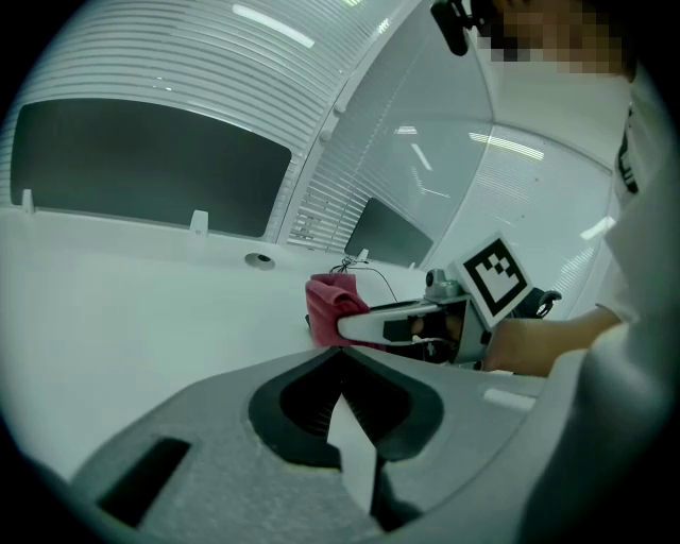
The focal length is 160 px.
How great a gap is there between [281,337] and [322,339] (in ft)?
0.229

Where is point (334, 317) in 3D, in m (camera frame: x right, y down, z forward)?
(-0.007, 0.051, 0.169)

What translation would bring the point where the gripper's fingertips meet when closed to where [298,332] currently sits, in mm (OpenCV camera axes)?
(-71, 39, 114)

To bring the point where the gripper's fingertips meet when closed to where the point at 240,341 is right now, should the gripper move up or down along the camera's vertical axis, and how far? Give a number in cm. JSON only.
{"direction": "down", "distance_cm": 3.4}

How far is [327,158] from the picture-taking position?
16.68 inches

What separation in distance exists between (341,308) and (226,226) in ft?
1.161

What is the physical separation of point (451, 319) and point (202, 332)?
0.875 feet

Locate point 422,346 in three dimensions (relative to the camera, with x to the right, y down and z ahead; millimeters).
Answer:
(94, 89, 163)

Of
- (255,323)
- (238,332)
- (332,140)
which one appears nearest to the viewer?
(238,332)

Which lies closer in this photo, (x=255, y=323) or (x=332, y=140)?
(x=255, y=323)

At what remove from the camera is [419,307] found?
0.448 ft

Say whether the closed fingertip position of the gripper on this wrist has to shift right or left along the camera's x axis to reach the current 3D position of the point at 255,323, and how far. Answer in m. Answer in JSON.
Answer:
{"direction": "left", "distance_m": 0.125}

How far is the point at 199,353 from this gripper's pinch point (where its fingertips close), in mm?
164

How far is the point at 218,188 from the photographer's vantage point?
0.909ft

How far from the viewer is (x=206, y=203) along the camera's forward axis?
10.95 inches

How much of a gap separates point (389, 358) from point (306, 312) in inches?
8.22

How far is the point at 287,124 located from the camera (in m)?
0.317

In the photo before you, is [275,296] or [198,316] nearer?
[198,316]

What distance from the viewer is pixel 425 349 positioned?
16.2cm

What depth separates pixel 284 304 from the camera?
0.260 metres

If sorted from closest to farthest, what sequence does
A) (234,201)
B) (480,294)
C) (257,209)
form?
(480,294) < (234,201) < (257,209)

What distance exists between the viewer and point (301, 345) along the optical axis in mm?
204

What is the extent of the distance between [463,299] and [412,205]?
78.9cm

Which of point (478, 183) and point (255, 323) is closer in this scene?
point (255, 323)

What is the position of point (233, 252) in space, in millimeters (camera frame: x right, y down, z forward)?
(-239, -39, 317)

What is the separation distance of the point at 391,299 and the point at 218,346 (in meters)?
0.442

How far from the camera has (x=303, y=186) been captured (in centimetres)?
41.2
